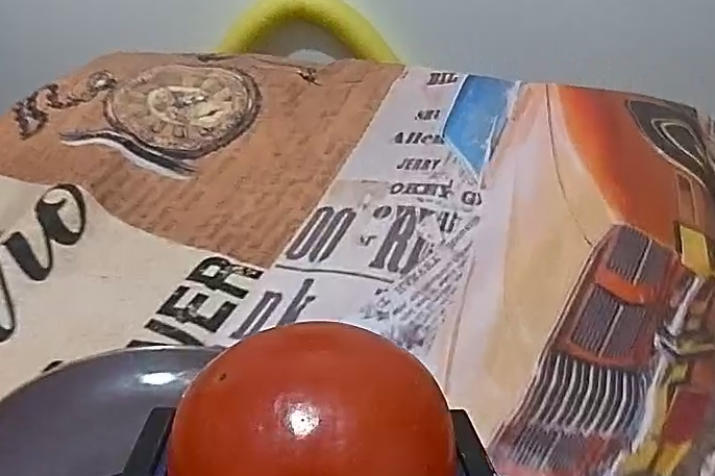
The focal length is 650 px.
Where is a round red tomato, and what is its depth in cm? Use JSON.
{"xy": [313, 457], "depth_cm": 9.0}
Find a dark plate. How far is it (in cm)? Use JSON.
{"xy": [73, 416], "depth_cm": 28.6}
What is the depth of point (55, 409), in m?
0.286
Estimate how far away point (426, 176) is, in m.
0.443
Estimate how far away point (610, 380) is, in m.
0.304
